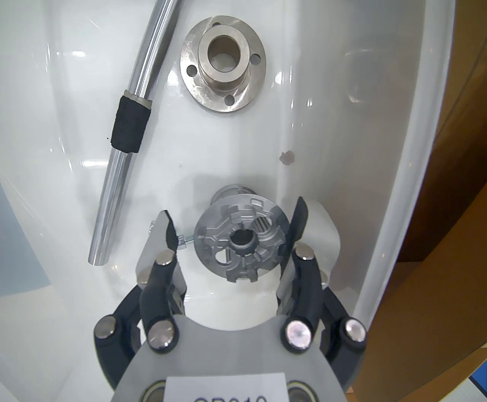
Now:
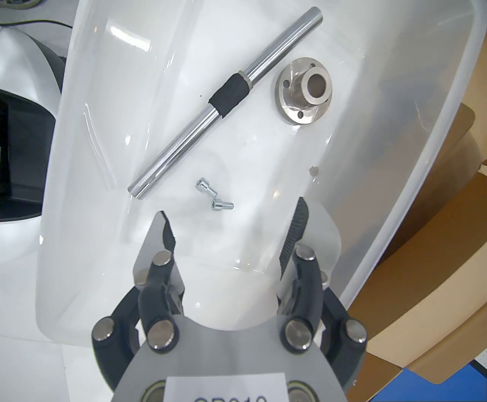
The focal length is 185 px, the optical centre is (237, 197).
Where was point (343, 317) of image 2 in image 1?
on the gripper
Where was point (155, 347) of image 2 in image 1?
on the gripper
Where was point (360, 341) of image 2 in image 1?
on the gripper
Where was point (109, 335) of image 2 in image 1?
on the gripper
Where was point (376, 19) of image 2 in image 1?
out of view
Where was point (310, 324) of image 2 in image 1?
on the gripper
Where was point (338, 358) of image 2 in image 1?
on the gripper
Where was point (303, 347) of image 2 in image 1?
on the gripper
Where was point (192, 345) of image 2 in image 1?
on the gripper
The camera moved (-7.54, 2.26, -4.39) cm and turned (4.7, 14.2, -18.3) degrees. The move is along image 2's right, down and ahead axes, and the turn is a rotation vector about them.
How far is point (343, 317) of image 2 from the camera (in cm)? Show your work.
In image 1: it moves with the camera, so can't triangulate
Depth by eye ≈ 7.0 cm
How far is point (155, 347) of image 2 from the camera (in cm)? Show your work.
In image 1: it moves with the camera, so can't triangulate
Depth by eye ≈ 5.1 cm
